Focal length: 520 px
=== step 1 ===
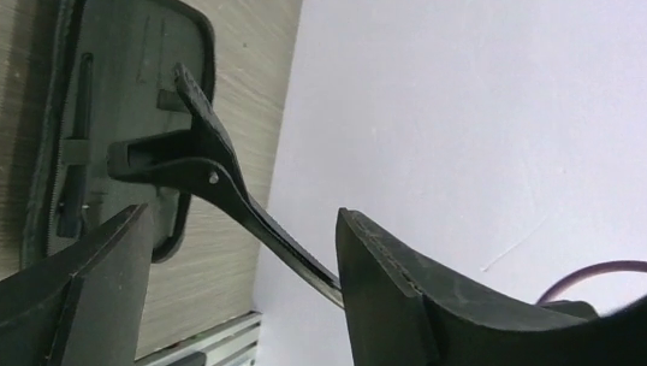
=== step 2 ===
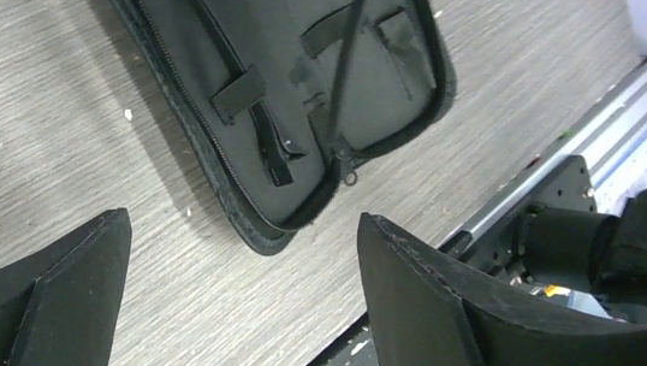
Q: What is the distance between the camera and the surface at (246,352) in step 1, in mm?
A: 763
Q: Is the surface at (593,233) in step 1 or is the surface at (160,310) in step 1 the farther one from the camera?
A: surface at (593,233) in step 1
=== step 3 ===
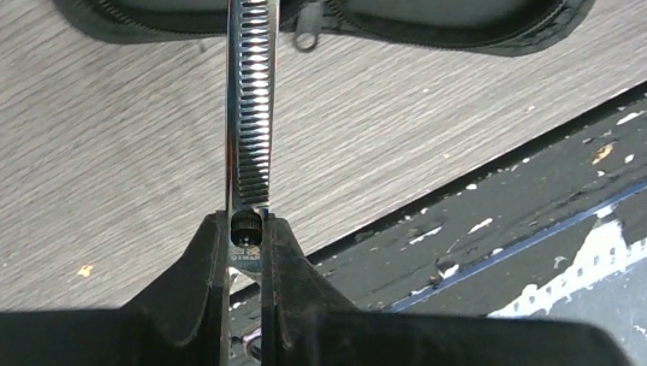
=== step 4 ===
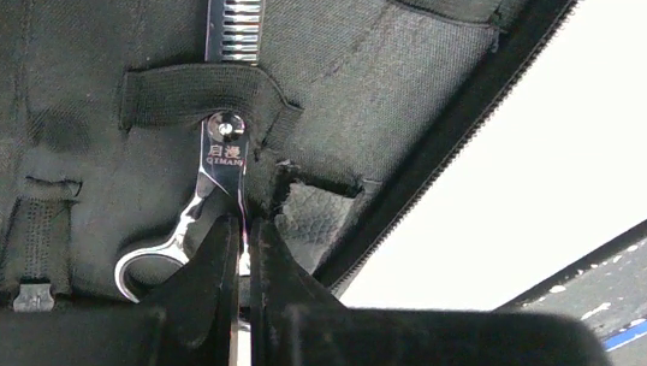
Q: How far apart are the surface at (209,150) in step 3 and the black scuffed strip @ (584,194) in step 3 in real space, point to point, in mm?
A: 217
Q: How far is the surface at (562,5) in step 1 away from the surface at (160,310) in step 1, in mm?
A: 650
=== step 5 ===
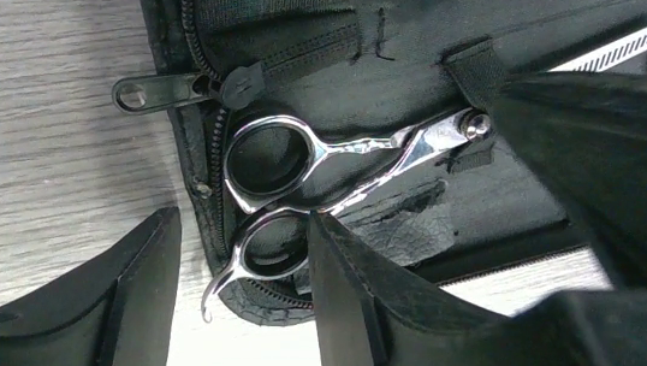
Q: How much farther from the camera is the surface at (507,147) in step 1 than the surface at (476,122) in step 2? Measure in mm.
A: 313
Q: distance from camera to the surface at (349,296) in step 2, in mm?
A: 354
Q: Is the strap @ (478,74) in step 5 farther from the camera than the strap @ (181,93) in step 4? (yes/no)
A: yes
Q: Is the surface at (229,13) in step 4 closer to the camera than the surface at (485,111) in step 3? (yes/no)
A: yes
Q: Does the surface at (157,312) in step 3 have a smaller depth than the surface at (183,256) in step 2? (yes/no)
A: yes
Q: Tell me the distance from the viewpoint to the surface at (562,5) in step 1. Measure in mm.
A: 739
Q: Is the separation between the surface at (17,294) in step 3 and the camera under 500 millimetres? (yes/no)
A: yes
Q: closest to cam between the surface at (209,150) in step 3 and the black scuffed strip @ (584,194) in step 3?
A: surface at (209,150) in step 3
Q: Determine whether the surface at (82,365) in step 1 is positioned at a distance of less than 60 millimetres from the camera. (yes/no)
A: no
